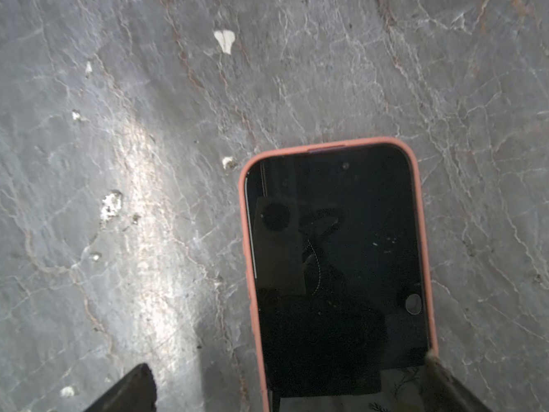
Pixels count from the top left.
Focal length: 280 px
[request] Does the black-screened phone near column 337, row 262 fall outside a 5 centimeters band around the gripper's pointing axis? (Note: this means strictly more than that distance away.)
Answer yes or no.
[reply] no
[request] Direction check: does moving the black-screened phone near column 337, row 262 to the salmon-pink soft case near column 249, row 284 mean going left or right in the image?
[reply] left
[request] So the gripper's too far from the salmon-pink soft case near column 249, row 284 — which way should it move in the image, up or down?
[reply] up
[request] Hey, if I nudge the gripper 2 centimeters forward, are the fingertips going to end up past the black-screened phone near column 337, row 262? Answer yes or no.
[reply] no
